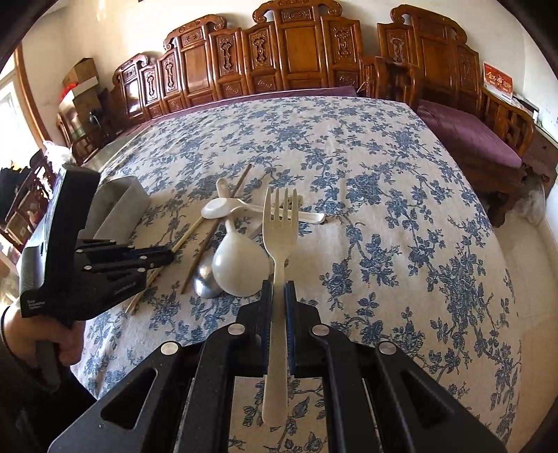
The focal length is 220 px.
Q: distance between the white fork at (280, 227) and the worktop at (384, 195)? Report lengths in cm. 17.0
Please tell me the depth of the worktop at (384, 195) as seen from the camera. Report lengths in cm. 24.7
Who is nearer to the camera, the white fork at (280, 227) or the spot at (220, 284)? white fork at (280, 227)
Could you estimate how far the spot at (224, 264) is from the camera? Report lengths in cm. 19.2
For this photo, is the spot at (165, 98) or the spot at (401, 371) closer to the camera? spot at (401, 371)
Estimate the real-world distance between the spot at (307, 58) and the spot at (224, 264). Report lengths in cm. 127.5
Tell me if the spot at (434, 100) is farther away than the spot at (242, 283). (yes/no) Yes.
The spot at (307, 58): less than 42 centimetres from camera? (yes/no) No.
